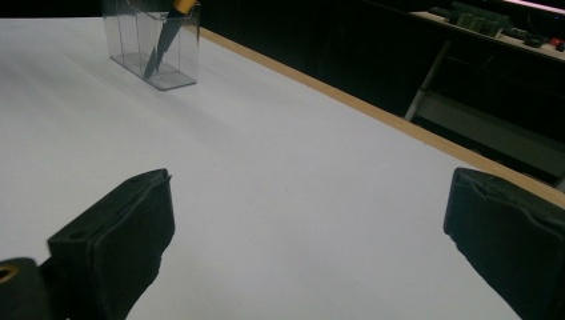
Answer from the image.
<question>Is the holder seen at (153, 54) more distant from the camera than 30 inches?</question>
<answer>no</answer>
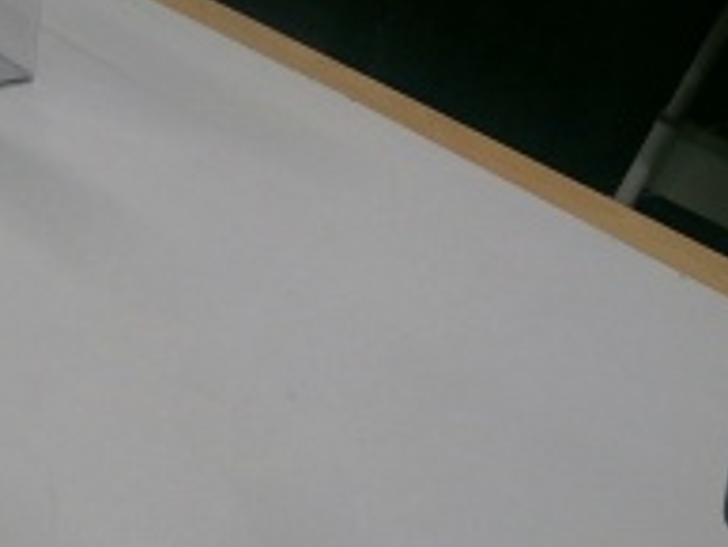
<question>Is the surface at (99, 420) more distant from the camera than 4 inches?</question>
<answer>yes</answer>
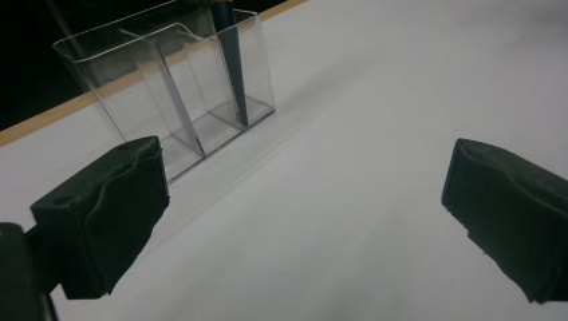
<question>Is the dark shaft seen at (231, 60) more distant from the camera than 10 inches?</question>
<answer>no</answer>
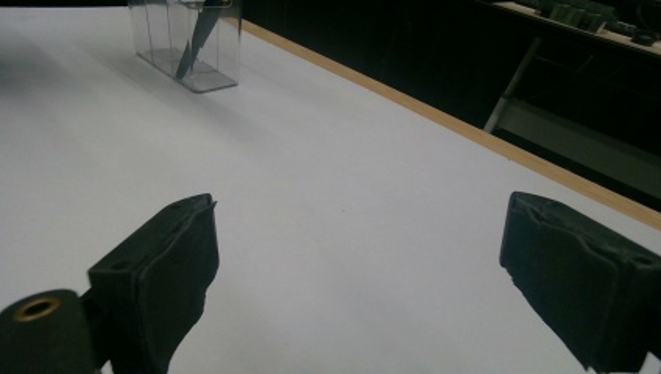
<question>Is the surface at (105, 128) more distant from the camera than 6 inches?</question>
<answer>yes</answer>
